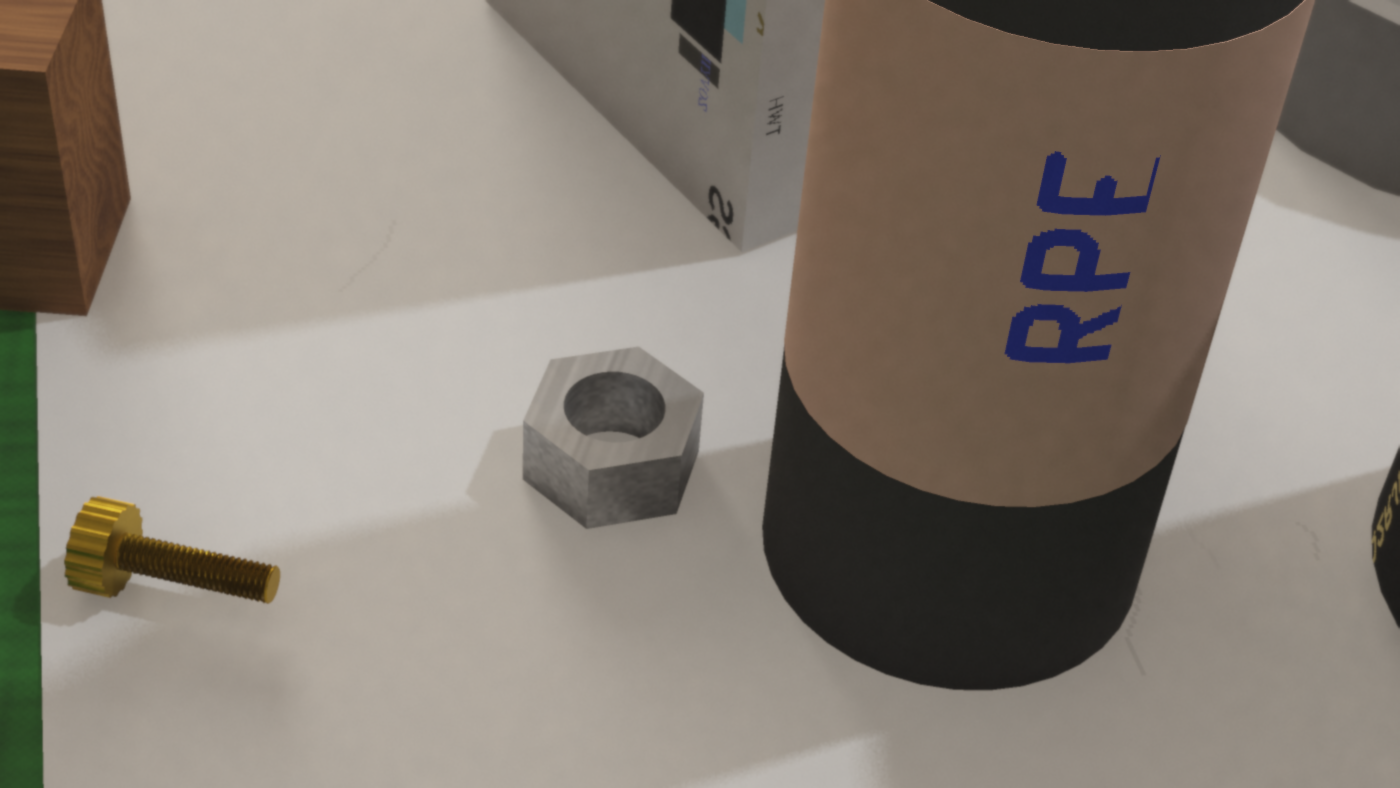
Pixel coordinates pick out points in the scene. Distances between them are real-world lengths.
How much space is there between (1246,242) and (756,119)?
0.327 feet

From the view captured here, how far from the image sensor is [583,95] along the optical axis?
0.429 meters

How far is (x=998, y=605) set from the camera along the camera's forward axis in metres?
0.316

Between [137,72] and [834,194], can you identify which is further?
[137,72]

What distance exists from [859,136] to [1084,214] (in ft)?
0.099

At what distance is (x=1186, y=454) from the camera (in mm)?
369

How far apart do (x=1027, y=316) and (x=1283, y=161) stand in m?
0.173

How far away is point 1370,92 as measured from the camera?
0.416m

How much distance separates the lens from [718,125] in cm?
38.9

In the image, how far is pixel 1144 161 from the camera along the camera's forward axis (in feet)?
0.859

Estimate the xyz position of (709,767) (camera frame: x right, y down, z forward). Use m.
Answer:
(0.001, 0.054, 0.316)

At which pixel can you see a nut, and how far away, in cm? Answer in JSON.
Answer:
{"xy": [612, 406], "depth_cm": 36.0}

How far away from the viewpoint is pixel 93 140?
372 mm

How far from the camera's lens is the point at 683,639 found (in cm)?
33.3

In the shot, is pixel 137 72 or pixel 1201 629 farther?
pixel 137 72

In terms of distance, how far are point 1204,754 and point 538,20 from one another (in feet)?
0.652

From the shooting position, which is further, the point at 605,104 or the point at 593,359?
the point at 605,104

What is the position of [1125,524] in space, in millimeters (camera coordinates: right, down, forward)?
(61, 19, 314)
